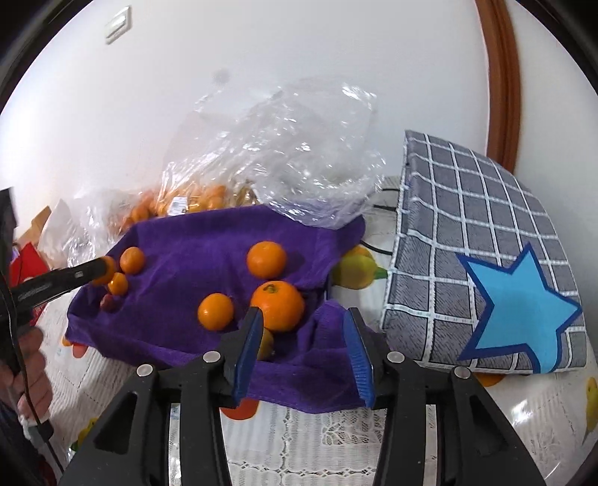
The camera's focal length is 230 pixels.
Query: Between the surface at (373, 171) and the surface at (190, 188), what's the distance? No need to be exact.
Result: About 32 cm
Query: What distance is the surface at (172, 123) from the camera at? No need to be exact.
Result: About 37 cm
Query: Give me the depth of the surface at (484, 243). No need to be exact.
Result: About 19 cm
Query: From this vantage point, how far off is the surface at (373, 171)? No need to be exact.
Result: About 25 cm
Query: How far does the camera sit from the surface at (190, 130)? No need to be exact.
Result: About 34 cm
